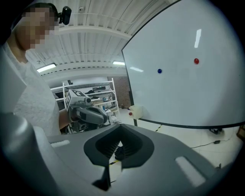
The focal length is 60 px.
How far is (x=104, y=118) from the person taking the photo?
0.536 ft

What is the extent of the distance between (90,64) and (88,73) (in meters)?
0.426

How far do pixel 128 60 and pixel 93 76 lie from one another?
257.6 centimetres

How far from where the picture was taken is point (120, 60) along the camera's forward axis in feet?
8.189

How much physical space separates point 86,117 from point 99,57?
99.21 inches

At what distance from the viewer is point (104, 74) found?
2778 millimetres

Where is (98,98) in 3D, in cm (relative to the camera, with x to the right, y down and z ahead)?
(-88.3, 3.8, 202.6)

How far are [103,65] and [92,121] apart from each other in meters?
2.775

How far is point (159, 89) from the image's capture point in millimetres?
383

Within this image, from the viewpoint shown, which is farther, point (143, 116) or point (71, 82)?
point (71, 82)

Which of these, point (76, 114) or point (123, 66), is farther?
point (123, 66)

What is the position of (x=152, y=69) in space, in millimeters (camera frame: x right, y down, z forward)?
(237, -214, 399)

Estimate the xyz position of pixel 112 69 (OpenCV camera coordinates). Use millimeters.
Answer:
(-526, -1485, 2859)

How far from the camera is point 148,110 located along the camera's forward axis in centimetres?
49.1

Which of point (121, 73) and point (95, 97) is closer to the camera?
point (95, 97)

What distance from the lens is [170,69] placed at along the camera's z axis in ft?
0.964

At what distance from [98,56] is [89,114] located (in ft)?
8.134

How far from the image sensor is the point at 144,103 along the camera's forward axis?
20.11 inches

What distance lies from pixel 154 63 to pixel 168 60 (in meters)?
0.110

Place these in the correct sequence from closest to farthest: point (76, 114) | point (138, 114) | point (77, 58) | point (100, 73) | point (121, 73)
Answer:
1. point (76, 114)
2. point (138, 114)
3. point (77, 58)
4. point (100, 73)
5. point (121, 73)

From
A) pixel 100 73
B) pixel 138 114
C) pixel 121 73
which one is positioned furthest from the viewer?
pixel 121 73

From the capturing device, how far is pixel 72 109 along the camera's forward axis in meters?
0.169

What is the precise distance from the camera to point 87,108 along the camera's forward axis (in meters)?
0.194
